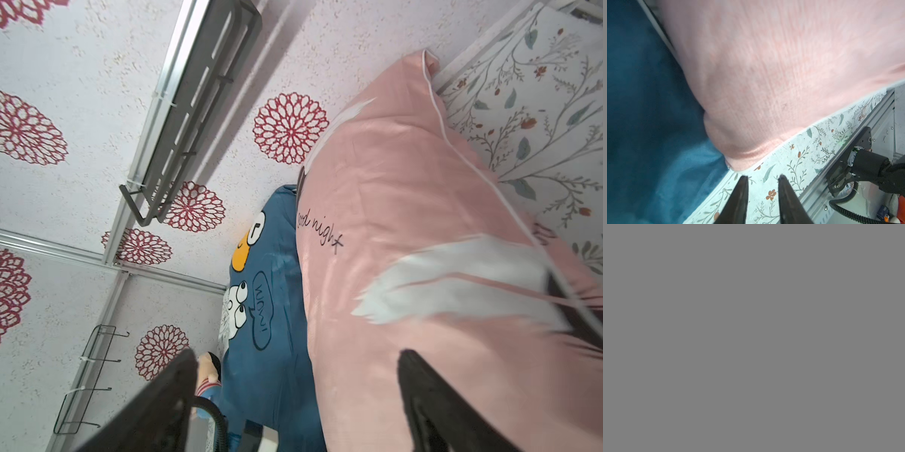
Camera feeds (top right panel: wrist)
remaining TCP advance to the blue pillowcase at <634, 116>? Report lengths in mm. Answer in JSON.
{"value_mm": 24}
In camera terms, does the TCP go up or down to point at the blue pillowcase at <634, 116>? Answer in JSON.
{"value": "up"}
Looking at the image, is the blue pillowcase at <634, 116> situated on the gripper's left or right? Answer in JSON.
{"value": "left"}
